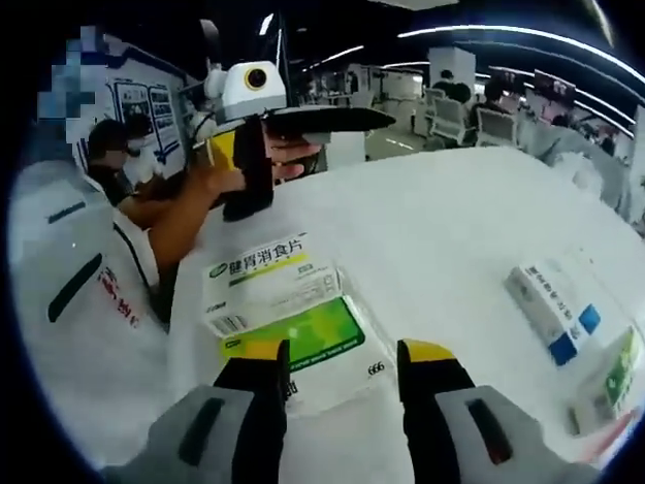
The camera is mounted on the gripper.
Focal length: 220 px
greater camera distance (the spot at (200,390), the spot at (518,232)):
the spot at (518,232)
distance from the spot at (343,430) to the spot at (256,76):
32.8 cm
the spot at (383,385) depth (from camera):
14.3 cm
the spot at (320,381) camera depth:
12.6 cm
